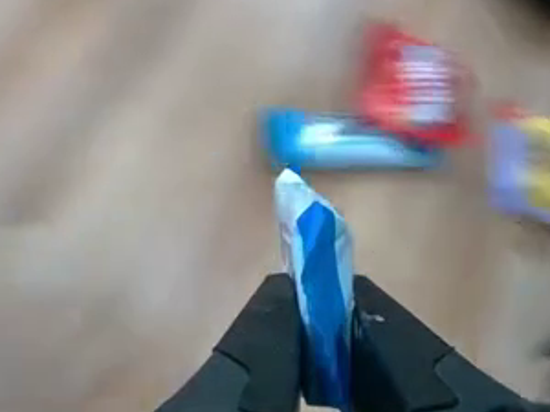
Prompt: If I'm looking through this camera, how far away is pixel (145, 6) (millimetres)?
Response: 292 mm.

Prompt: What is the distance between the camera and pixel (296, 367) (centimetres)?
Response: 7.0 cm.

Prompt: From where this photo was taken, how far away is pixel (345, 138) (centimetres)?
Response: 30.3 cm.

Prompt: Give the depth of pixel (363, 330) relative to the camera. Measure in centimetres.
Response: 8.1 cm.

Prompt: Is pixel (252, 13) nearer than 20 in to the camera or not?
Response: Yes.

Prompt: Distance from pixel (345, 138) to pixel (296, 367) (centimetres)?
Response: 24.1 cm.

